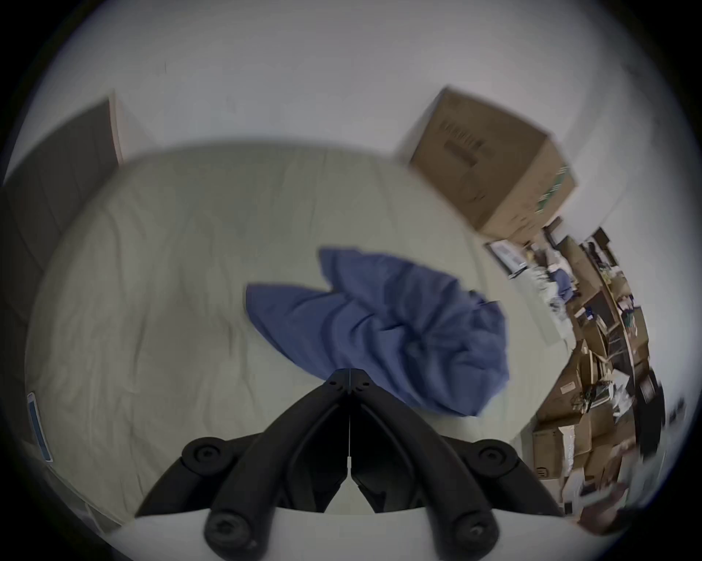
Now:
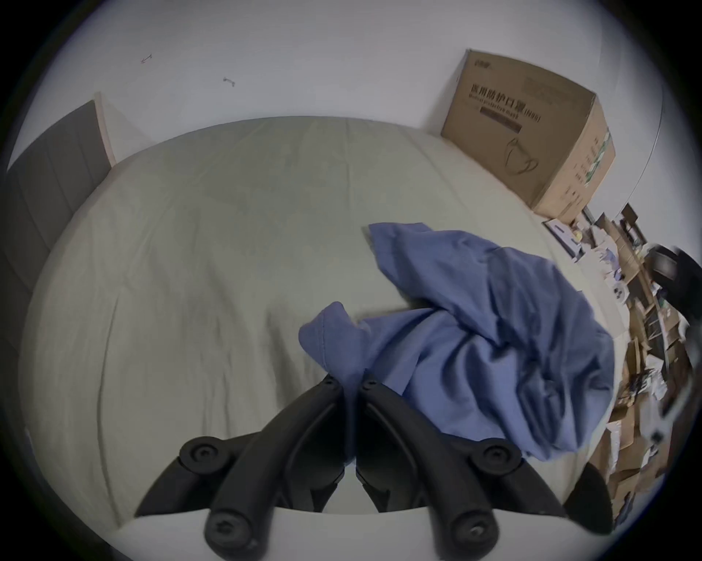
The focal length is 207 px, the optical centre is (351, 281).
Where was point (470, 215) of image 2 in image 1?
[400, 240]
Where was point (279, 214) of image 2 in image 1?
[267, 238]
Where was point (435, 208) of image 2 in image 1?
[372, 235]
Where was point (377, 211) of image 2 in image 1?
[327, 238]
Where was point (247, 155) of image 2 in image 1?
[246, 184]
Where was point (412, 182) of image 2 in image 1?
[361, 214]
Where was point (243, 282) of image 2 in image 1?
[246, 278]
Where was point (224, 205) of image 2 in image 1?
[232, 228]
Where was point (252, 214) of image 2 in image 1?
[250, 236]
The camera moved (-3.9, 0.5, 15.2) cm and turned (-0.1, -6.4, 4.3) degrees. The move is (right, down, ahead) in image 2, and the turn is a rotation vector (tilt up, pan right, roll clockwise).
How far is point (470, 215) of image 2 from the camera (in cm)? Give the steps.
Same point in image 1: (400, 240)
Lens distortion: too large to triangulate
Depth by eye ≈ 29.5 cm
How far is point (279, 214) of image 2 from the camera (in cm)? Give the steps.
Same point in image 1: (267, 238)
Lens distortion: small
With the camera's turn undone = (267, 238) rotated by (0.1, 6.4, -4.3) degrees = (290, 245)
Parallax in y = 245 − 214 = 31 px
Pixels from centre = 245 − 281 = -36 px
Depth = (focal length × move down − pixels from centre × move ahead) / parallax = (207 × 0.5 − (-36) × 15.2) / 31 = (103.5 − (-547.2)) / 31 = 650.7 / 31 = 21.0 cm
